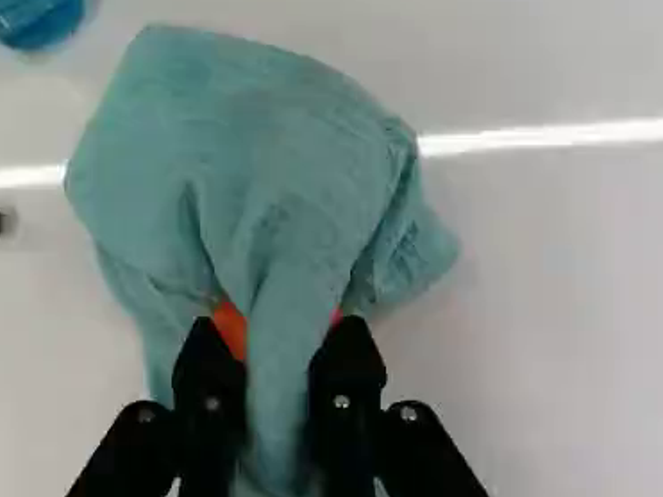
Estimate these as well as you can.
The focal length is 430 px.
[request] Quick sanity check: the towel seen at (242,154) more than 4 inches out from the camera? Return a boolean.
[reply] true
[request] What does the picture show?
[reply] A black gripper with orange-red showing near its tips is at a crumpled teal cloth on a shiny whitish surface, with a blue object partly in view at the top left corner.
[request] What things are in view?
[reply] Teal cloth, black gripper, whitish surface, partial blue object, small dark object at left edge
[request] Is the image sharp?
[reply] No, it's somewhat blurry
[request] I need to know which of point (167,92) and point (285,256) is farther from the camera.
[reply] point (167,92)
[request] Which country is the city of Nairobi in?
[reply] Kenya
